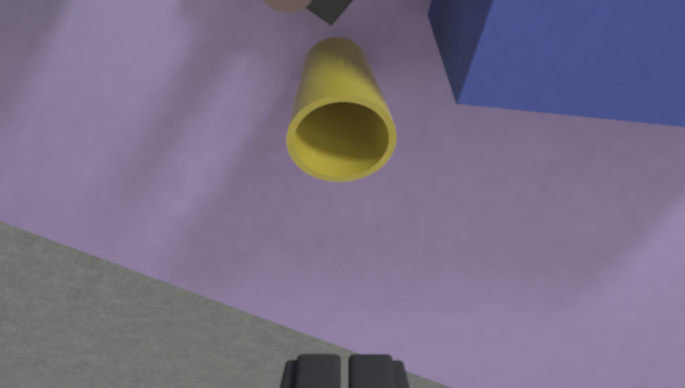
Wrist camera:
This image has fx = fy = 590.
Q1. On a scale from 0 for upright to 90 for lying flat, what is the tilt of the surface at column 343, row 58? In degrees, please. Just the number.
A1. 8

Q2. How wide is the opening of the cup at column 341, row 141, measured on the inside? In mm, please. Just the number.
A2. 41

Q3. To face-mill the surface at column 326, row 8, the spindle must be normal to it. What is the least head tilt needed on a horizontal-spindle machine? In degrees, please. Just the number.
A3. 90

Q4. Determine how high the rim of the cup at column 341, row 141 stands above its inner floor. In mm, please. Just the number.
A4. 59

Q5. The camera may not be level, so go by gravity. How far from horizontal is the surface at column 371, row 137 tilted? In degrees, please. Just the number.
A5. 83

